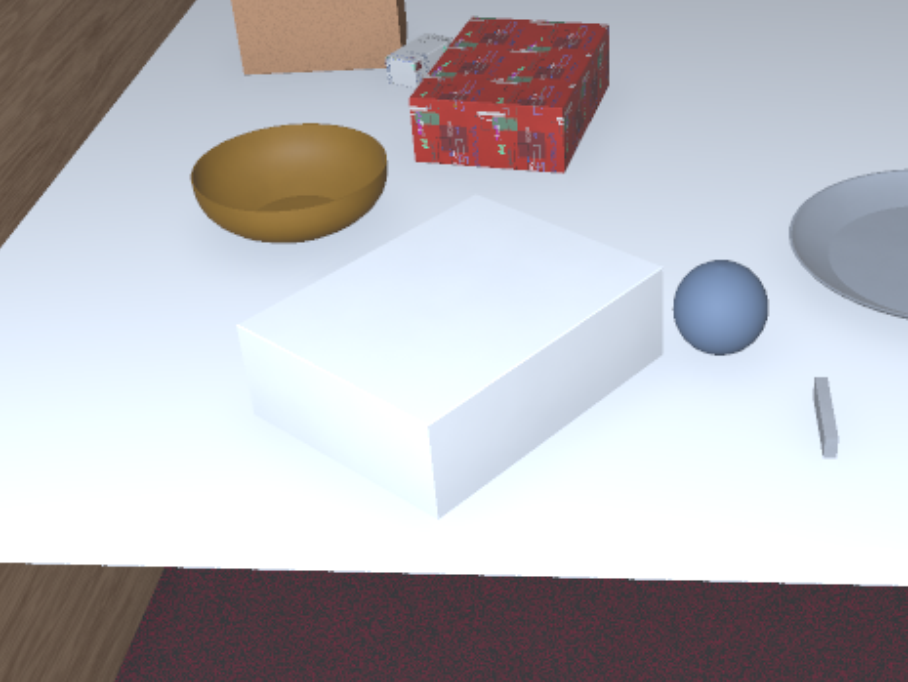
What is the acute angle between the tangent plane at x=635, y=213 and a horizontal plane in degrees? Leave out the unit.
0
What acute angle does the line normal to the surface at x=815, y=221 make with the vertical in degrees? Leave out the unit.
29
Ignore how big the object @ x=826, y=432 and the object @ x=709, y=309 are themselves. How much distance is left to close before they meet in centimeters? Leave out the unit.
5.4
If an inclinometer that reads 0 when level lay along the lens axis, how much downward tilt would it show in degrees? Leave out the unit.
33
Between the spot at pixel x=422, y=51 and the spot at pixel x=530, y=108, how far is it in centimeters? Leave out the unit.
24.4
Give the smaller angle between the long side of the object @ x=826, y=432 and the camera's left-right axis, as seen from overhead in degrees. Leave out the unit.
84
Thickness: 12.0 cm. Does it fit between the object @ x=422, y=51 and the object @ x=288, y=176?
yes
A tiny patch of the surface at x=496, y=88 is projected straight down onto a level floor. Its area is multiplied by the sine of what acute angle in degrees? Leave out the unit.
90
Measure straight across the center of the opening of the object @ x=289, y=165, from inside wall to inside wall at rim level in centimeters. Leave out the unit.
15.6
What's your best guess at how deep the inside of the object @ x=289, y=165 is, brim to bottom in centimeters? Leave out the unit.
4.9
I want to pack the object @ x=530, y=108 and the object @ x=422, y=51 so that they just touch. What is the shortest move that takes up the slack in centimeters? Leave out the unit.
3.5
